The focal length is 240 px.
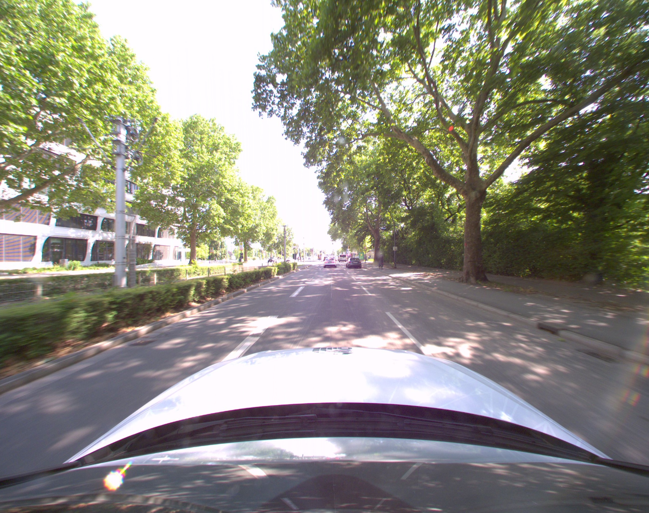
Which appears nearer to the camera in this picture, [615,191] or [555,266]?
[615,191]

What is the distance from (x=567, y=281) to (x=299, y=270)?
23.2 m

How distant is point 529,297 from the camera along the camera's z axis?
7.77m

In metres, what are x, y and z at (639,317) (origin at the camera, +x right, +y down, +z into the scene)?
(6.74, 1.35, 5.27)

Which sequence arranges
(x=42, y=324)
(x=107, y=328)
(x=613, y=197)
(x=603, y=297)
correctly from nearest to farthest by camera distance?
1. (x=42, y=324)
2. (x=107, y=328)
3. (x=603, y=297)
4. (x=613, y=197)

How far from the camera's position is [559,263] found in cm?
1135

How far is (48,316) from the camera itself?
154 inches

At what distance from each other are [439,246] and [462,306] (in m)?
16.9

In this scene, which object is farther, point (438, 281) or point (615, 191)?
point (438, 281)

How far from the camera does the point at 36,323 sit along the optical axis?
371cm

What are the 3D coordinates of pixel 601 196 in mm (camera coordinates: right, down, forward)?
(10249, -2173, 9147)

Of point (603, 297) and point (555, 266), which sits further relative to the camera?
point (555, 266)

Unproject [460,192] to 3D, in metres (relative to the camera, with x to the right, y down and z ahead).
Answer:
(6.67, -3.13, 12.36)

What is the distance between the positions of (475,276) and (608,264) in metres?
4.47

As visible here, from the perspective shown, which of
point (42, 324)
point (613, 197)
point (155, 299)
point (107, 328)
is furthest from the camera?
point (613, 197)

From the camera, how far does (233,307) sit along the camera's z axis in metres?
7.77

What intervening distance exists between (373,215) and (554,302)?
34284 mm

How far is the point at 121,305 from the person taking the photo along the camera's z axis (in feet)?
17.3

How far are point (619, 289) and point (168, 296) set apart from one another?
15.1 m

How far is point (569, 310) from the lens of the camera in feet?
20.2

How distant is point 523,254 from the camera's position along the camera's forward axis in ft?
43.2

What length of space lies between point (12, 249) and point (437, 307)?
141ft

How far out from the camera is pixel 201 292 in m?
8.42
